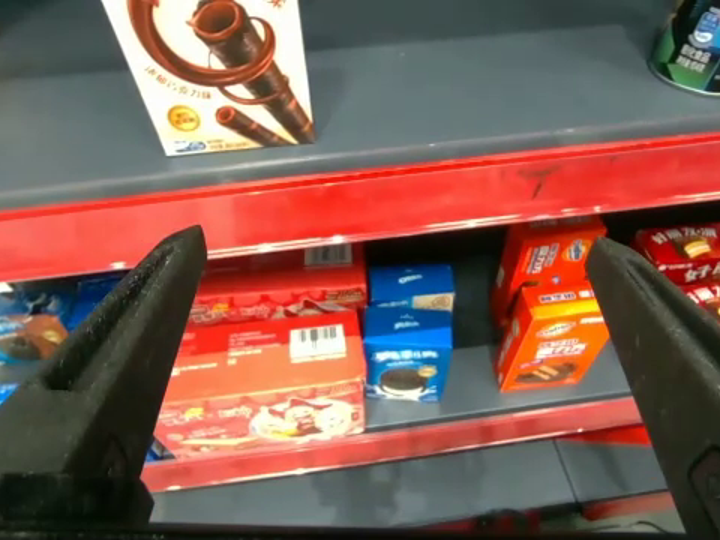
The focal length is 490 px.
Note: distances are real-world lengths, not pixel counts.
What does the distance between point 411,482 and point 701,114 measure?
780mm

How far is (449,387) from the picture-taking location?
2.053 ft

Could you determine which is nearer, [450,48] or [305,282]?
[450,48]

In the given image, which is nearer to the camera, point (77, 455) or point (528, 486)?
point (77, 455)

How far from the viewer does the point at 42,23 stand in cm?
39.2

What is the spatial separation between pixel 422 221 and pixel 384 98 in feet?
0.28

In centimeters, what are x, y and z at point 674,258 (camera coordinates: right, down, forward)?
(37.6, -1.3, 58.4)

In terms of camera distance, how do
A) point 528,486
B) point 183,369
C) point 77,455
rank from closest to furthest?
point 77,455 < point 183,369 < point 528,486

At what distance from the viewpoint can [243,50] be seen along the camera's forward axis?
0.24m

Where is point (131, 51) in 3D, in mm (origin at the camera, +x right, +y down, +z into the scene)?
(-108, -103, 230)

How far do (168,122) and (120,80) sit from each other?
0.11m

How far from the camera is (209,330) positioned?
1.692ft

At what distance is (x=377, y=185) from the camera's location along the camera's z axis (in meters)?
0.28

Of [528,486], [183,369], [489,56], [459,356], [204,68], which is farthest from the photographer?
[528,486]

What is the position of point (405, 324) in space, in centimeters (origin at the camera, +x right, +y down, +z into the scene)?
(5.0, 5.9, 53.2)

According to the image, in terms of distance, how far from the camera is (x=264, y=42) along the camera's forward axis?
23.6 cm

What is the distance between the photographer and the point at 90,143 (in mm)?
291

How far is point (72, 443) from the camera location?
7.1cm

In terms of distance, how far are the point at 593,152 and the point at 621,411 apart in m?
0.48

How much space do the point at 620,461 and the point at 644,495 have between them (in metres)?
0.07

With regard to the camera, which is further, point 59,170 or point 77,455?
point 59,170

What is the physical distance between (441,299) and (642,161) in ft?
0.95

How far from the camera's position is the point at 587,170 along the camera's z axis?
284 millimetres
